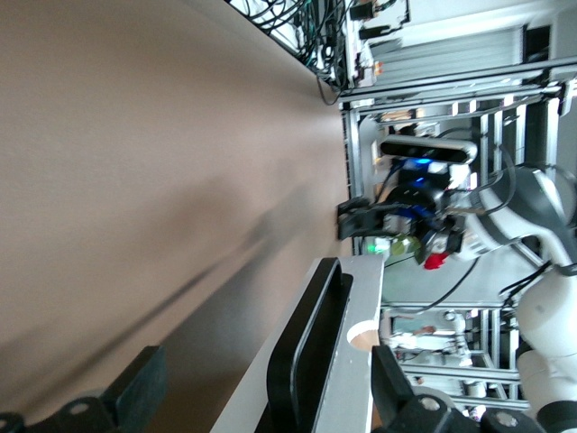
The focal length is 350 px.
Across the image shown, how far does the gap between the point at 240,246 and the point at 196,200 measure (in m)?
0.117

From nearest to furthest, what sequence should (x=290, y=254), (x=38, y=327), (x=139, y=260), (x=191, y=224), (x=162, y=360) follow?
(x=162, y=360) < (x=38, y=327) < (x=139, y=260) < (x=191, y=224) < (x=290, y=254)

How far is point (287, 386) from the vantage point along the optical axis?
0.198m

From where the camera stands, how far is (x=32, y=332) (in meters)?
0.204

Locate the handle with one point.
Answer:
(311, 344)

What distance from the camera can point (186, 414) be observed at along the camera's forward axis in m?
0.338

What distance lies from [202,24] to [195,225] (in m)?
0.235

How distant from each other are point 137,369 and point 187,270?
232 mm

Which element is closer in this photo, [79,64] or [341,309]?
[79,64]

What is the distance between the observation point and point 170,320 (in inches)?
12.77

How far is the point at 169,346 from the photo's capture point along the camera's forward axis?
320 millimetres

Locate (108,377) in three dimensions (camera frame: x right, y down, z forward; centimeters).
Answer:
(-13.4, 11.5, 25.4)

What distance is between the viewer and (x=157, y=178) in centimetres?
31.5

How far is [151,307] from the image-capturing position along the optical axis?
0.988 feet

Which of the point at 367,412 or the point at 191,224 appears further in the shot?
the point at 191,224

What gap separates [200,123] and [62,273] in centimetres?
22.5

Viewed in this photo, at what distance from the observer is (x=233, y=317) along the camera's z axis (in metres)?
0.443

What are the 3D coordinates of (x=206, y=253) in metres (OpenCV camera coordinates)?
(-0.095, 0.037, 0.389)
